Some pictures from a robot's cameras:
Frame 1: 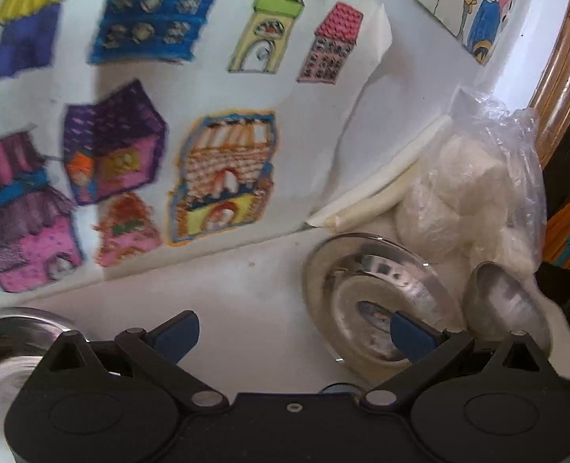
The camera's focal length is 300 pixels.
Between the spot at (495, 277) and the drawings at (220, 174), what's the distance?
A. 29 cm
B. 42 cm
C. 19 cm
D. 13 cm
A. 29 cm
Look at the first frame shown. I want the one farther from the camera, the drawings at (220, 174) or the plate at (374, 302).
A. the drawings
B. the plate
B. the plate
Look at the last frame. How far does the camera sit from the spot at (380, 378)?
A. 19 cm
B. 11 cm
A. 19 cm
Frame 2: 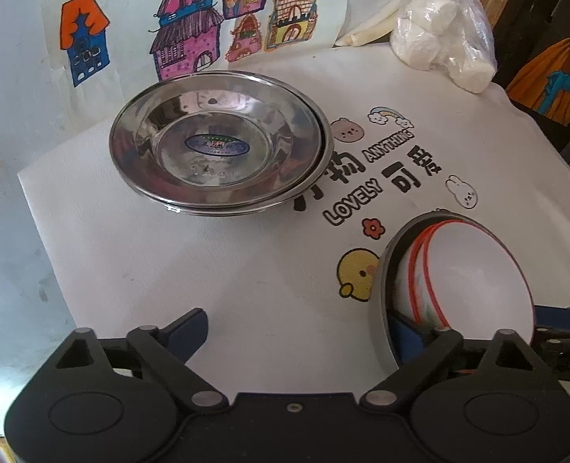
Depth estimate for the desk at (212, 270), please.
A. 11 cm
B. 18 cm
B. 18 cm
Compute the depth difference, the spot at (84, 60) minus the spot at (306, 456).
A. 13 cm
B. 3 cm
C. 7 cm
A. 13 cm
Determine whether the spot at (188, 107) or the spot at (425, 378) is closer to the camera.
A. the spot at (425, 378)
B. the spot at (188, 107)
A. the spot at (425, 378)
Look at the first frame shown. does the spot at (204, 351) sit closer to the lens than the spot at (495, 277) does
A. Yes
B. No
A. Yes
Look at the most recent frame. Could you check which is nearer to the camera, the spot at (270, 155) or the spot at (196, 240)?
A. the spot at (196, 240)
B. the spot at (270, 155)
A. the spot at (196, 240)
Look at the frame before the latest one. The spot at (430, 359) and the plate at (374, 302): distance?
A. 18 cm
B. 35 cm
A. 18 cm
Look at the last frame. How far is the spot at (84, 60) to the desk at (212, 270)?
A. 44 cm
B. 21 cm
B. 21 cm
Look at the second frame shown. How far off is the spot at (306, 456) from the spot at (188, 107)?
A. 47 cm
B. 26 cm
B. 26 cm
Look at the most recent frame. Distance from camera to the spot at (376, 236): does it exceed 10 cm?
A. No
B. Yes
B. Yes
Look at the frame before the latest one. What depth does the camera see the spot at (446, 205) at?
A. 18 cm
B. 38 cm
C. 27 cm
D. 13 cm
C. 27 cm
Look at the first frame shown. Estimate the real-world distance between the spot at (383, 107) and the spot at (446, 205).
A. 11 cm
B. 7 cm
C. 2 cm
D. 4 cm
A. 11 cm
